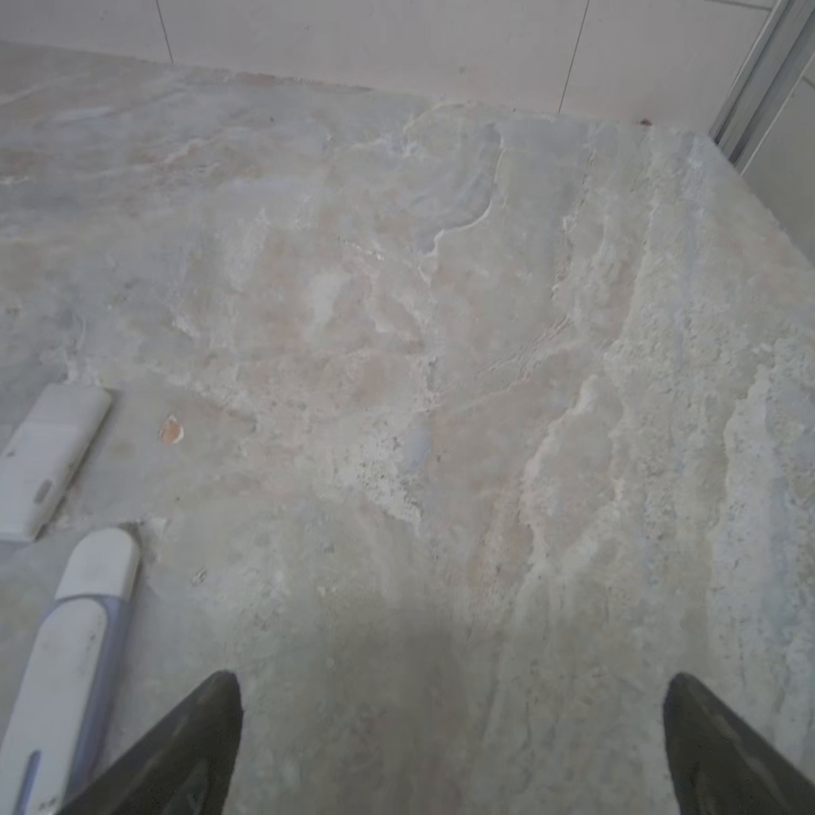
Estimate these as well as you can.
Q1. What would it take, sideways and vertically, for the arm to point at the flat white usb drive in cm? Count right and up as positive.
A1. -13.7, 1.2

